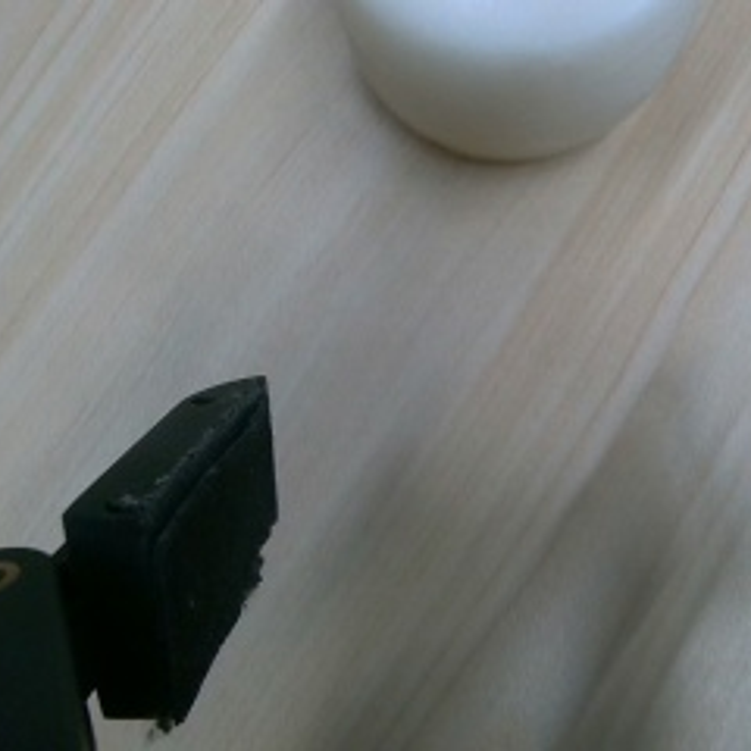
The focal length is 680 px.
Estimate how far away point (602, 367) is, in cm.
13.0
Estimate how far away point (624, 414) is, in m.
0.128
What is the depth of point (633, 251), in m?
0.132
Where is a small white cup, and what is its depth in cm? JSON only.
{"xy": [521, 73], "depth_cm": 10.4}
